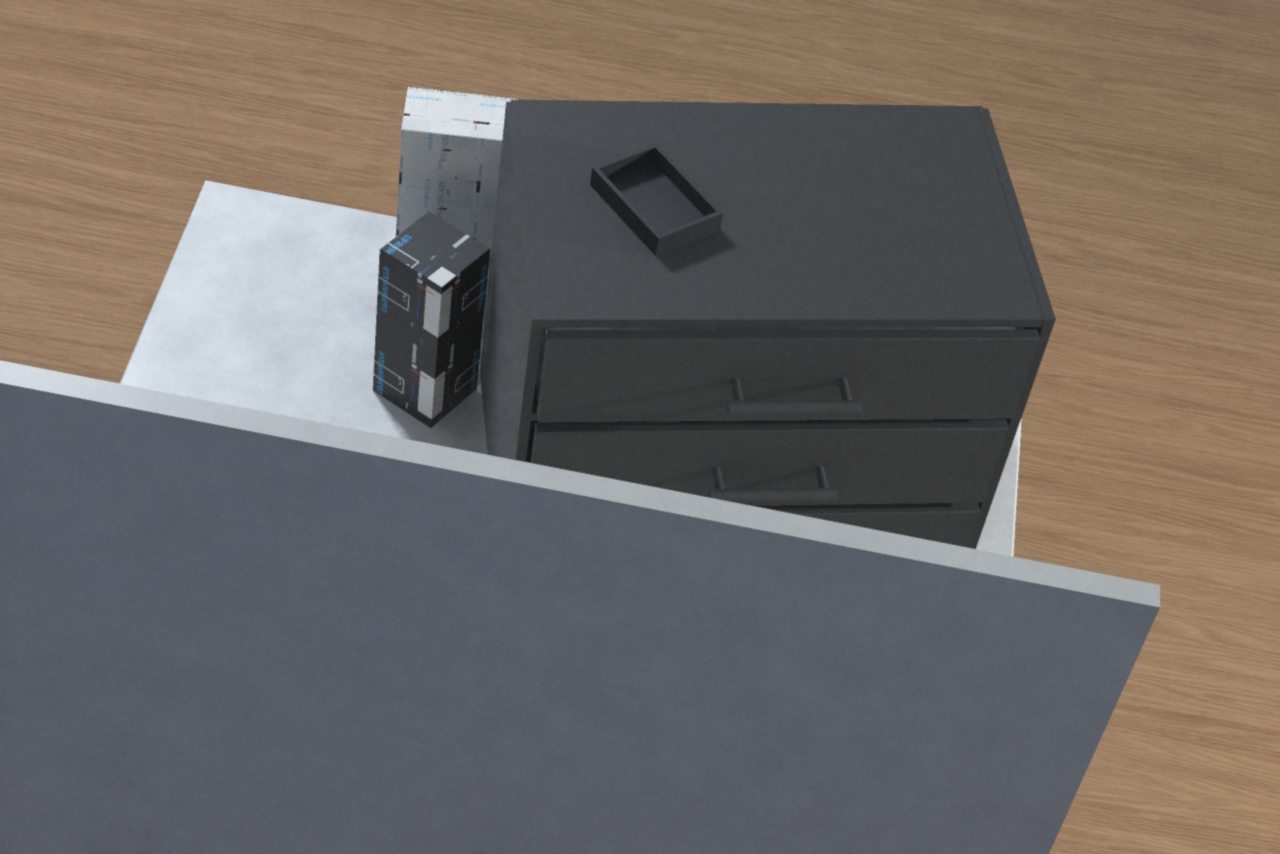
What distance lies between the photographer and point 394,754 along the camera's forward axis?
6.274ft

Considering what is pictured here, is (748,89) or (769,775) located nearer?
(769,775)

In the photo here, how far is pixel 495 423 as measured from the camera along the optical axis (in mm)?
2230

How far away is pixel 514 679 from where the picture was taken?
1815mm

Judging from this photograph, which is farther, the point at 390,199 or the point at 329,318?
the point at 390,199

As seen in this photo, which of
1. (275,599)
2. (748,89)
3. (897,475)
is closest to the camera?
(275,599)

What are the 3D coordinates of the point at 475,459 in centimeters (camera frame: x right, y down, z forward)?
(-11.4, 2.3, 166.0)

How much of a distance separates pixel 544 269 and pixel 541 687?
1.207 ft

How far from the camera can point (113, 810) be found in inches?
80.22

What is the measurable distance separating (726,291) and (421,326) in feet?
1.202

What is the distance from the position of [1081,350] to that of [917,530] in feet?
4.860

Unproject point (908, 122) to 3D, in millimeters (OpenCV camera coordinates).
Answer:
(243, -276, 2165)

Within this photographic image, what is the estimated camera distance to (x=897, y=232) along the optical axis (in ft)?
6.770

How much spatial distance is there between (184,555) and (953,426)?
0.698 meters

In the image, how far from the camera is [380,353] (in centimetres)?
229.7

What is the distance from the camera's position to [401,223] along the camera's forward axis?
235.4cm

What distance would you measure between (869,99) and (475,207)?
1.721 m

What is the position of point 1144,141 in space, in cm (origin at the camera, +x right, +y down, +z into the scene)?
(83.4, -47.2, 394.7)

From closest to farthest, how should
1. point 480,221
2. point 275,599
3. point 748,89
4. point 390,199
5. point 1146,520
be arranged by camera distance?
1. point 275,599
2. point 480,221
3. point 1146,520
4. point 390,199
5. point 748,89

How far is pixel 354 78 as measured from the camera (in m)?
3.821

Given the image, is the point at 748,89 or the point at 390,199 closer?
the point at 390,199

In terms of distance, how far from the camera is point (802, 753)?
1.828 metres

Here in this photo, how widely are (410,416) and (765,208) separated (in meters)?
0.459
